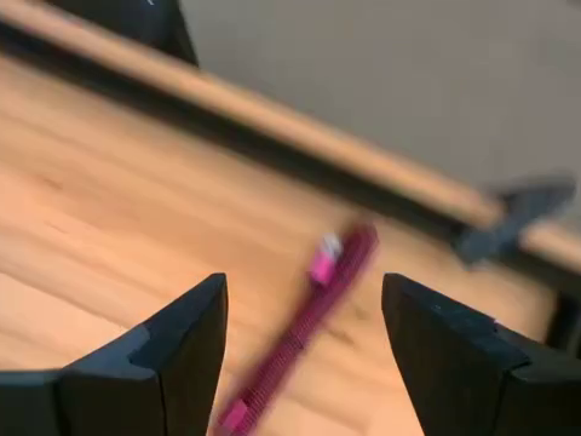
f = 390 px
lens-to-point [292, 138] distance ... 0.26 m
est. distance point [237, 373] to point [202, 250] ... 0.09 m
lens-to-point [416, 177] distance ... 0.27 m
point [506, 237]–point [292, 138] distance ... 0.16 m
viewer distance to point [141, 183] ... 0.26 m
